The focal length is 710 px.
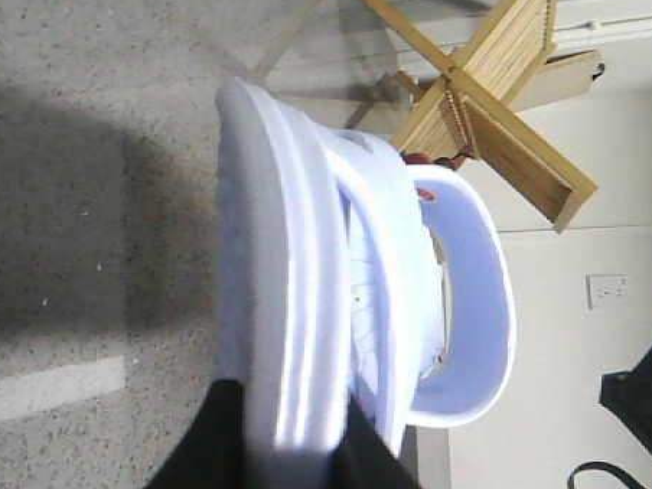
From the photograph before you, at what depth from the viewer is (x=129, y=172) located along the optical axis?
1.189 ft

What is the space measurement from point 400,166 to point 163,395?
0.863 ft

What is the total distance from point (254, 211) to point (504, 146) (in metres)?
0.846

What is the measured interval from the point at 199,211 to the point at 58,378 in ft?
0.562

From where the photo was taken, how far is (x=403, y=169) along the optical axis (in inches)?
6.73

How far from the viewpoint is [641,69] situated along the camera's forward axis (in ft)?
4.998

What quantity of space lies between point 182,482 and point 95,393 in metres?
0.262

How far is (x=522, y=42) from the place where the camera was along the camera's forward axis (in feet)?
3.472

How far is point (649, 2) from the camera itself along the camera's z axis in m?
1.197

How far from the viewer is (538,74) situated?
1.501 m

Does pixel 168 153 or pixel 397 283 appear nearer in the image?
pixel 397 283

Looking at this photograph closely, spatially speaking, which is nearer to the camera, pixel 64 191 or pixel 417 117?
pixel 64 191

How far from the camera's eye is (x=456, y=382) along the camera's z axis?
0.251 m

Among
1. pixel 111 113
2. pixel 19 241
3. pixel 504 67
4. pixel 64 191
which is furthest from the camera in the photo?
pixel 504 67

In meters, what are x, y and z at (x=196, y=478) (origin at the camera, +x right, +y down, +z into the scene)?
(-0.015, 0.027, 0.082)

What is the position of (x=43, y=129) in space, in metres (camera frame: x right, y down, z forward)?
(-0.119, -0.049, 0.294)

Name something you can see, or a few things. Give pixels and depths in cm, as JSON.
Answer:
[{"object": "bare wood rack", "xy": [476, 88], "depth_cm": 82.1}]

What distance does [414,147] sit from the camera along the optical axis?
89.6 cm
